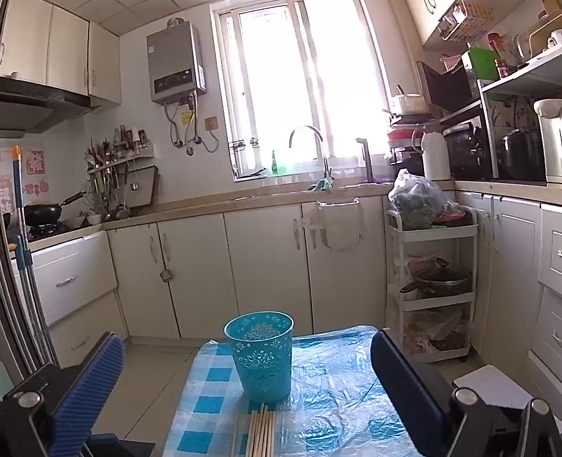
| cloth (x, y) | (347, 419) |
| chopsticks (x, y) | (259, 446) |
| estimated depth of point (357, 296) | 1.41 meters |
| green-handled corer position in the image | not in this picture |
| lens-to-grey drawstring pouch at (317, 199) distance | not visible |
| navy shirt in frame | no |
